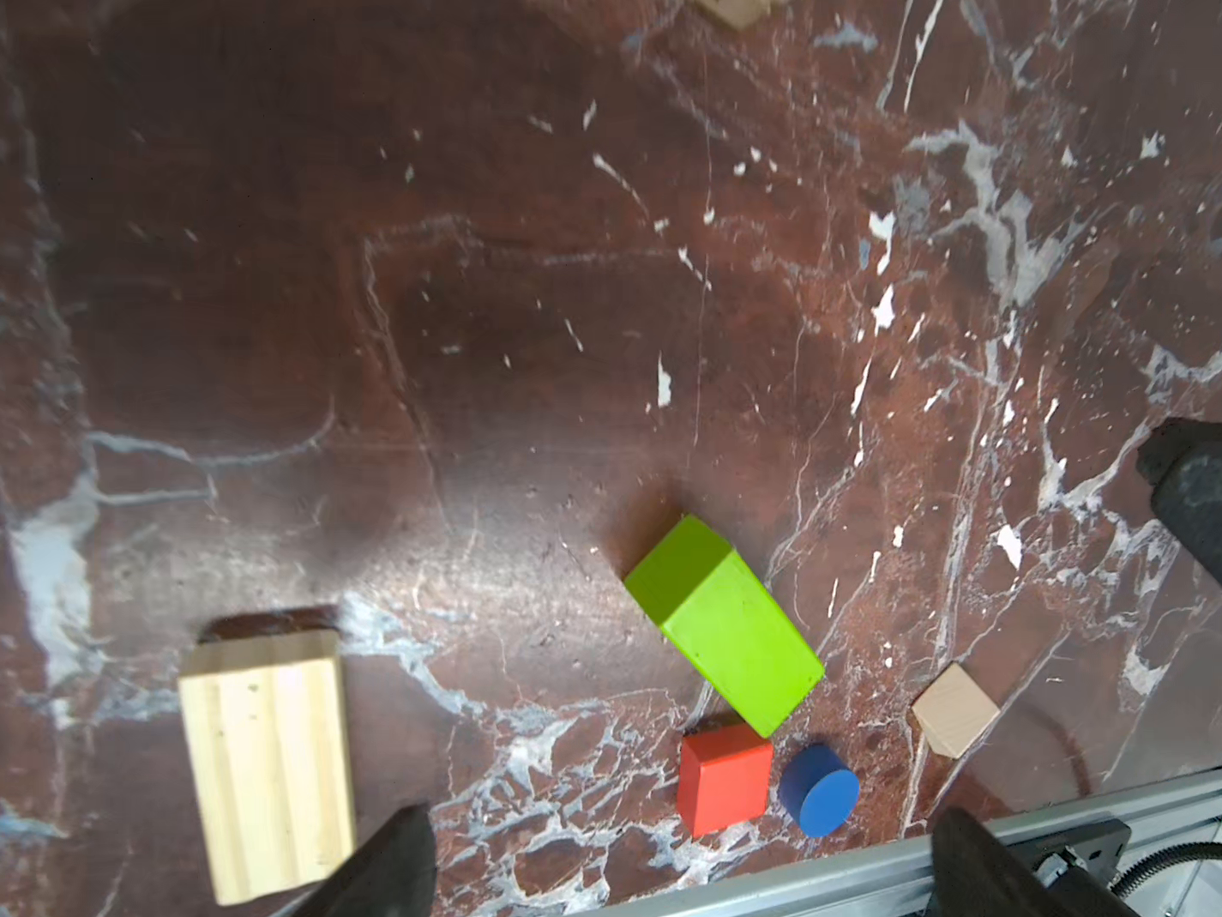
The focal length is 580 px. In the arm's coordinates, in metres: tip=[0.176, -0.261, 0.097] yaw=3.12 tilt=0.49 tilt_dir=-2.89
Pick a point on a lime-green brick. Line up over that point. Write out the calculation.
Lime-green brick: pixel (694, 584)
Spot straight below the gripper: (540, 600)
Gap right in the picture ≈ 0.037 m
Gap up in the picture ≈ 0.009 m
Picture right, in the arm's axes = (cos(yaw), sin(yaw)) = (cos(3.12), sin(3.12)) = (-1.000, 0.022)
Picture up, in the arm's axes = (-sin(yaw), cos(yaw)) = (-0.022, -1.000)
Move = gap right * picture right + gap up * picture up = 0.037 * (-1.000, 0.022) + 0.009 * (-0.022, -1.000) = (-0.037, -0.008) m
Target = tip + move = (0.176, -0.261) + (-0.037, -0.008) = (0.139, -0.269) m
Length of the move = sqrt((-0.037)^2 + (-0.008)^2) = 0.038 m
Lined up already (within 0.02 m)? 0.038 >= 0.02, so no
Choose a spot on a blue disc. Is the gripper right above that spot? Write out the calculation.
Blue disc: pixel (820, 787)
Spot straight below the gripper: (540, 600)
Gap right in the picture ≈ 0.100 m
Gap up in the picture ≈ -0.094 m
Picture right, in the arm's axes = (cos(yaw), sin(yaw)) = (cos(3.12), sin(3.12)) = (-1.000, 0.022)
Picture up, in the arm's axes = (-sin(yaw), cos(yaw)) = (-0.022, -1.000)
Move = gap right * picture right + gap up * picture up = 0.100 * (-1.000, 0.022) + (-0.094) * (-0.022, -1.000) = (-0.098, 0.096) m
Target = tip + move = (0.176, -0.261) + (-0.098, 0.096) = (0.078, -0.165) m
Length of the move = sqrt((-0.098)^2 + 0.096^2) = 0.137 m
Lined up (within 0.02 m)? 0.137 >= 0.02, so no
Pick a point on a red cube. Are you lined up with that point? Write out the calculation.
Red cube: pixel (722, 759)
Spot straight below the gripper: (540, 600)
Gap right in the picture ≈ 0.054 m
Gap up in the picture ≈ -0.064 m
Picture right, in the arm's axes = (cos(yaw), sin(yaw)) = (cos(3.12), sin(3.12)) = (-1.000, 0.022)
Picture up, in the arm's axes = (-sin(yaw), cos(yaw)) = (-0.022, -1.000)
Move = gap right * picture right + gap up * picture up = 0.054 * (-1.000, 0.022) + (-0.064) * (-0.022, -1.000) = (-0.053, 0.065) m
Target = tip + move = (0.176, -0.261) + (-0.053, 0.065) = (0.123, -0.196) m
Length of the move = sqrt((-0.053)^2 + 0.065^2) = 0.084 m
Lined up (within 0.02 m)? 0.084 >= 0.02, so no
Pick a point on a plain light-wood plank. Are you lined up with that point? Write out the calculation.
Plain light-wood plank: pixel (259, 688)
Spot straight below the gripper: (540, 600)
Gap right in the picture ≈ -0.067 m
Gap up in the picture ≈ 0.001 m
Picture right, in the arm's axes = (cos(yaw), sin(yaw)) = (cos(3.12), sin(3.12)) = (-1.000, 0.022)
Picture up, in the arm's axes = (-sin(yaw), cos(yaw)) = (-0.022, -1.000)
Move = gap right * picture right + gap up * picture up = -0.067 * (-1.000, 0.022) + 0.001 * (-0.022, -1.000) = (0.067, -0.002) m
Target = tip + move = (0.176, -0.261) + (0.067, -0.002) = (0.243, -0.263) m
Length of the move = sqrt(0.067^2 + (-0.002)^2) = 0.067 m
Lined up (within 0.02 m)? 0.067 >= 0.02, so no
